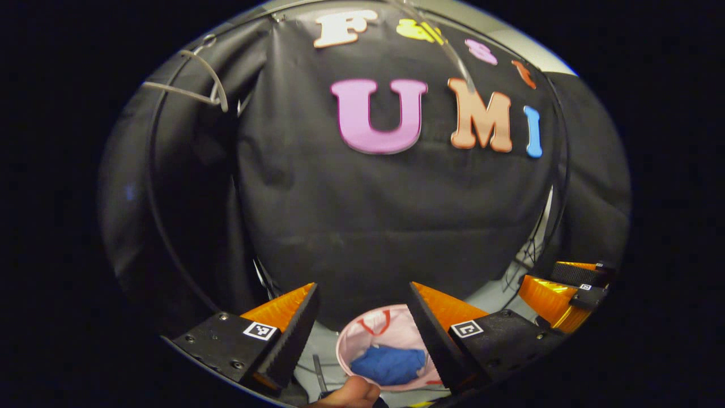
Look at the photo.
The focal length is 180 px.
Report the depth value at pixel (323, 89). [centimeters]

46 centimeters

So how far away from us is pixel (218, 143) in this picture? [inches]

14 inches

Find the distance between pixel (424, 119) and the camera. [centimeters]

51 centimeters

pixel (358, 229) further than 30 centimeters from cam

Yes

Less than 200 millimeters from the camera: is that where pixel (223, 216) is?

No

